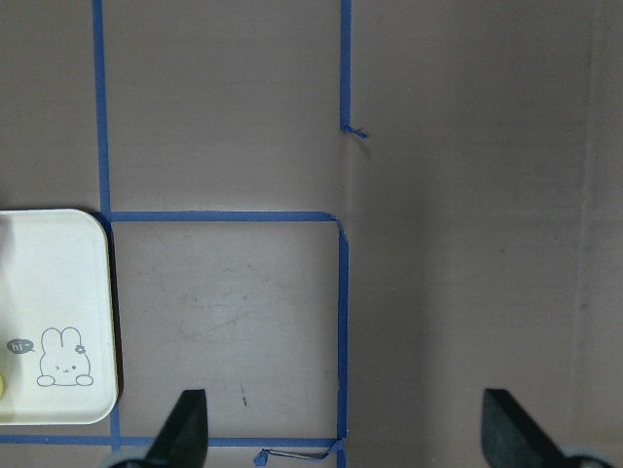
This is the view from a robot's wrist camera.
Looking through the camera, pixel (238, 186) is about 451 millimetres away.
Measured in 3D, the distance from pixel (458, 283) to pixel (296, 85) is 255 millimetres.
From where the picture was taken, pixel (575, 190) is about 447 millimetres away.
